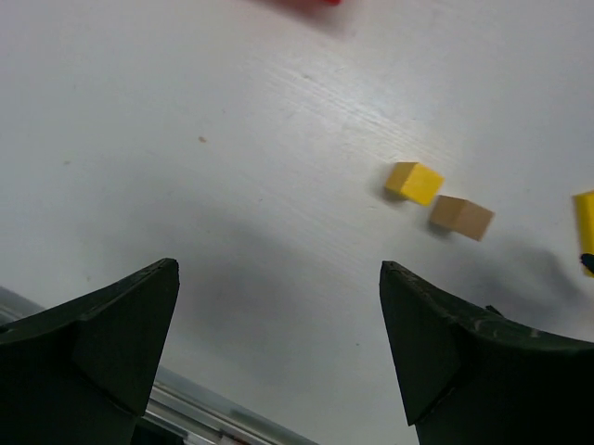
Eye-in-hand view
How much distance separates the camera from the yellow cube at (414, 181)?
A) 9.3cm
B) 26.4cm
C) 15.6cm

B)

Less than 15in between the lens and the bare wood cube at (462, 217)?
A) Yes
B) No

A)

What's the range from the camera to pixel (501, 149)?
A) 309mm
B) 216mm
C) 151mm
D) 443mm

A)

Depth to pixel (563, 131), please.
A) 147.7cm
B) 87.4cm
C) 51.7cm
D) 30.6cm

D)

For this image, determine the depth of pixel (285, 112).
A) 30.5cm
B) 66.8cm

A)

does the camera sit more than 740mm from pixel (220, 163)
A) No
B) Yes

A)

